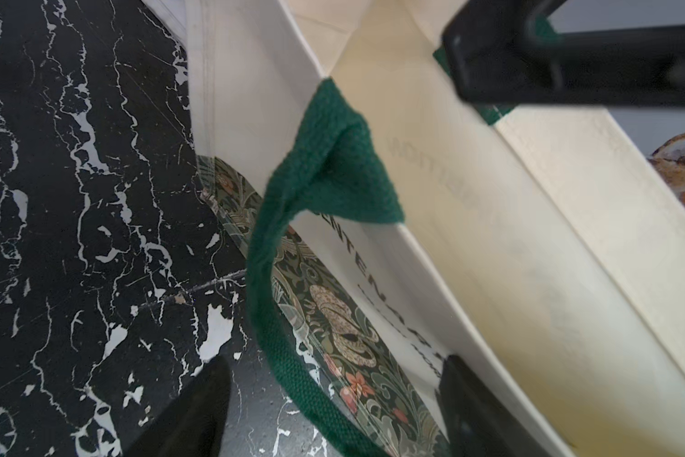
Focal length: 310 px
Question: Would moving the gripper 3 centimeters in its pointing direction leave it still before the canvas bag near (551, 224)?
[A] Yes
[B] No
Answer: [A] Yes

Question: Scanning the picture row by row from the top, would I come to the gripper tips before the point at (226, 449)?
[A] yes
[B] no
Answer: [A] yes

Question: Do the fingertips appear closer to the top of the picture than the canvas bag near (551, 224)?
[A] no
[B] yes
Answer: [A] no

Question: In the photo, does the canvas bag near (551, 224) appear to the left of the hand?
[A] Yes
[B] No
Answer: [B] No

